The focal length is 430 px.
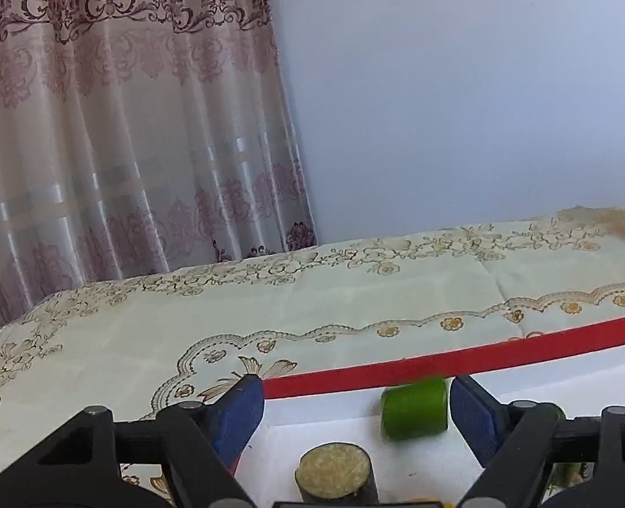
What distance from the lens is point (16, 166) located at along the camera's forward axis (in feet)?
2.357

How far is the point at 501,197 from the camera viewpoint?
1114 millimetres

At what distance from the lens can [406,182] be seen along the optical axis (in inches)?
47.78

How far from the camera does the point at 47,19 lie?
67.5 cm

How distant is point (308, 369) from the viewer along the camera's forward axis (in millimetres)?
320

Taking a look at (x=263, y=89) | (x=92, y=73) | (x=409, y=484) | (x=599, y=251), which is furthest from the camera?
(x=263, y=89)

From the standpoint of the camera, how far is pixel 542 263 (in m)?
0.415

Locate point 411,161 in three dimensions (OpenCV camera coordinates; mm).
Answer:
(276, -264, 1187)

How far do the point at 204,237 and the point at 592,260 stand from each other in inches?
35.97

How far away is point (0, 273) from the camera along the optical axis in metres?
0.706

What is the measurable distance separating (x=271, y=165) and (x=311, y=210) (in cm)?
19.3

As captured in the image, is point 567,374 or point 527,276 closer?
point 567,374

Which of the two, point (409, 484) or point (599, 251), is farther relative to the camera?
point (599, 251)

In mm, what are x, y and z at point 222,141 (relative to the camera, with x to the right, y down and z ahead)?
(-254, -314, 1165)

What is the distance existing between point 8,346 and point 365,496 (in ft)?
1.826

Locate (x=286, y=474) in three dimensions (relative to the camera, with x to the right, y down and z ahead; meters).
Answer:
(-0.017, 0.121, 0.218)

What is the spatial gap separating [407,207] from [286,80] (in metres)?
0.538

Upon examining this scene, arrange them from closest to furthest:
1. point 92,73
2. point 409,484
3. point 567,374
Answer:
point 409,484 < point 567,374 < point 92,73

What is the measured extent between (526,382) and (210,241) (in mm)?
979

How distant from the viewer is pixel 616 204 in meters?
0.981

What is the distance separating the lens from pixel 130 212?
0.934m

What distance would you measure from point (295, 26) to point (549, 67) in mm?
738

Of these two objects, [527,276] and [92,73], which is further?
[92,73]
